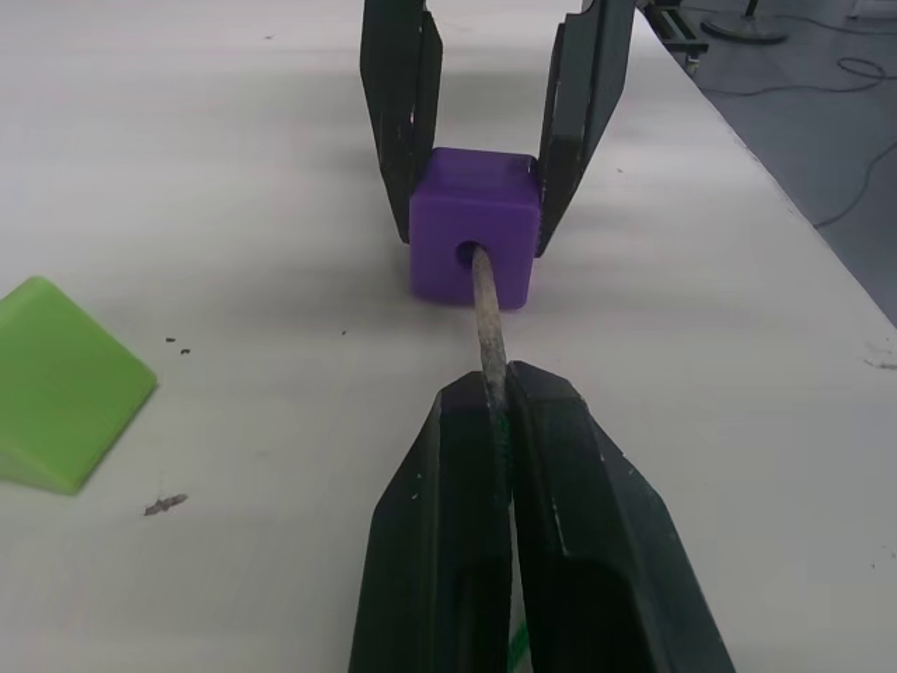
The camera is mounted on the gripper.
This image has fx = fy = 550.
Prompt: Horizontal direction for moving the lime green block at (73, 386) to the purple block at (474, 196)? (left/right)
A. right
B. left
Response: A

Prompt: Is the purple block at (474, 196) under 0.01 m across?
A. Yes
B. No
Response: B

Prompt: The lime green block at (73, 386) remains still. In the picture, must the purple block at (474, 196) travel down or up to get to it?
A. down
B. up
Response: A

